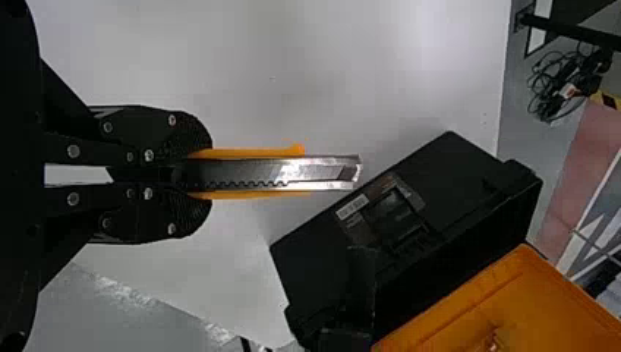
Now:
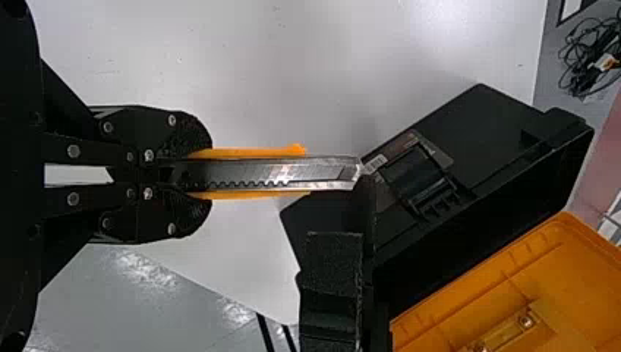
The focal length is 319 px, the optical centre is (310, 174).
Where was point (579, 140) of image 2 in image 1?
[530, 189]
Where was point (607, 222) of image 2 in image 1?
[575, 237]
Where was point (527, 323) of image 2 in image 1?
[493, 347]
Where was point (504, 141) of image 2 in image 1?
[469, 188]
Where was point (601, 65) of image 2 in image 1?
[564, 93]
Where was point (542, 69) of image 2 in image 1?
[513, 96]
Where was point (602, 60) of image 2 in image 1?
[565, 89]
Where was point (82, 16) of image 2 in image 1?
[103, 92]
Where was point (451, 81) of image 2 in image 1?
[425, 129]
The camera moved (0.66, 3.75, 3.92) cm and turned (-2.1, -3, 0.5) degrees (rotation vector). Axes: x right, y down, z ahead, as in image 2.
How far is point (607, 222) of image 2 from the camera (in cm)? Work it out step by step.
Same point in image 1: (575, 237)
Lens distortion: small
With the camera's turn undone = (575, 237) rotated by (2.1, 3, -0.5) degrees = (603, 225)
Parallax in x = 603 − 607 = -4 px, too small to triangulate
Estimated depth ≈ 417.6 cm
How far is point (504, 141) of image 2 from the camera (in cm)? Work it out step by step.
Same point in image 1: (469, 188)
Lens distortion: small
With the camera's turn undone = (469, 188) rotated by (2.1, 3, -0.5) degrees = (490, 175)
Parallax in y = 175 − 141 = 34 px
Pixels from centre = 175 − 174 = 1 px
Depth = (focal length × move down − pixels from centre × move ahead) ÷ parallax = (319 × 3.75 − 1 × 3.92) ÷ 34 = (1196.25 − 3.92) ÷ 34 = 1192.33 ÷ 34 = 35.1 cm
